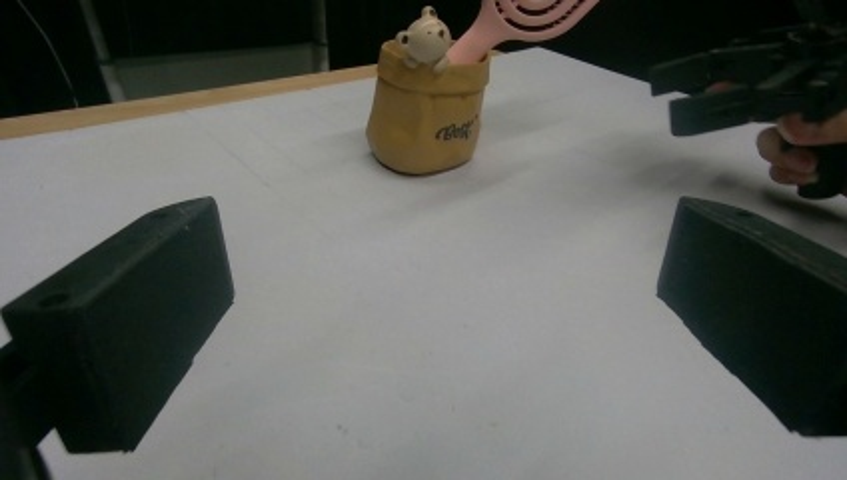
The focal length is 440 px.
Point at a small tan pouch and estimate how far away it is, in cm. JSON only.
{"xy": [422, 133], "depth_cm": 29.1}
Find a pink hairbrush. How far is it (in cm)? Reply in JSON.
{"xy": [528, 21], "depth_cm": 28.1}
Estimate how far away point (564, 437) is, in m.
0.162
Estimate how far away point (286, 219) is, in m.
0.257
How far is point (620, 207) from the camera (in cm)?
30.7
